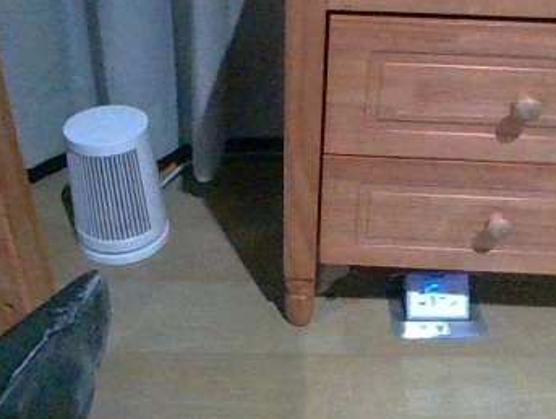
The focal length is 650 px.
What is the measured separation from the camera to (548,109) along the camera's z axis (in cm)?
60.4

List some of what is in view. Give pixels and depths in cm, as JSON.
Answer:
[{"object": "small white box", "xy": [438, 302], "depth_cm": 79.0}]

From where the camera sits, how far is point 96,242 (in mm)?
881

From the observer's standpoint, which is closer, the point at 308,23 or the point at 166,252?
the point at 308,23

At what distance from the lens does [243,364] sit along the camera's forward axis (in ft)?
2.509

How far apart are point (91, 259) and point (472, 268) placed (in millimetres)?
507

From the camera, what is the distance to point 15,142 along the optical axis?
0.610 metres

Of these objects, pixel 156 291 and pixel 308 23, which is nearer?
pixel 308 23

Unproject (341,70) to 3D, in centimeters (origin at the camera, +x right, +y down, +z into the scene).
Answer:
(6.0, -13.2, 60.7)

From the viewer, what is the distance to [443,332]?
79.1cm

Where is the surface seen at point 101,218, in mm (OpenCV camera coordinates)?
(-231, 10, 861)

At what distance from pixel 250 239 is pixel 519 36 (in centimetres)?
51.0

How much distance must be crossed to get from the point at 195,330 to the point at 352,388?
0.680 ft

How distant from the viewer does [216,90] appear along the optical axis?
87.3 centimetres

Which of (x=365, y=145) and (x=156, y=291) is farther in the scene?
(x=156, y=291)

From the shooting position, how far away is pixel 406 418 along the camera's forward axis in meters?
0.700

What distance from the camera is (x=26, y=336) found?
8.7cm

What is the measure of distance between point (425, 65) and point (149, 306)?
1.553 ft
